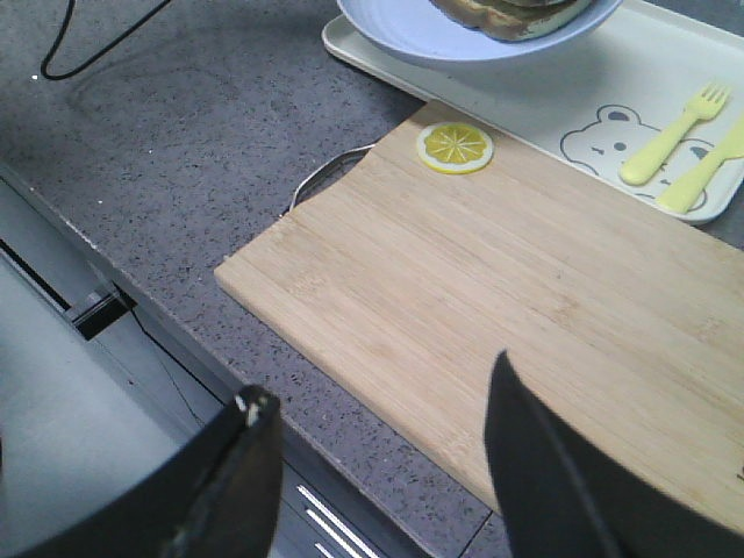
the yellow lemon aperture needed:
5.8 cm
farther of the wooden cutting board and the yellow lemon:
the yellow lemon
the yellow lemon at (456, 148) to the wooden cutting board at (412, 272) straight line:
12.1 cm
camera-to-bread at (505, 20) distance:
43.8 cm
